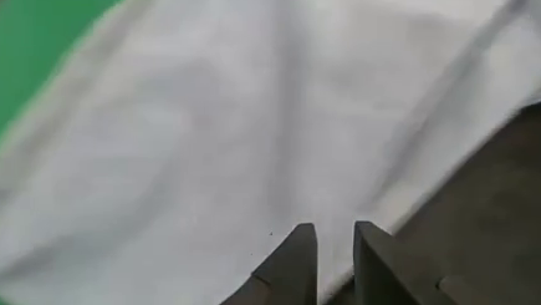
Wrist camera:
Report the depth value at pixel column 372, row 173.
I'd say 24.7 centimetres.
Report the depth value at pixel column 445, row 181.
I'd say 25.9 centimetres.
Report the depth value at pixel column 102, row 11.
I'd say 27.4 centimetres.
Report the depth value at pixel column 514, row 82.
I'd say 27.4 centimetres.
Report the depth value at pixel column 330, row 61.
I'd say 26.2 centimetres.
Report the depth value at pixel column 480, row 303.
I'd say 6.1 centimetres.
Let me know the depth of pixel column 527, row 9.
I'd say 28.4 centimetres.
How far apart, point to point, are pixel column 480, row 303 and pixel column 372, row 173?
Somewhere around 18.9 centimetres.
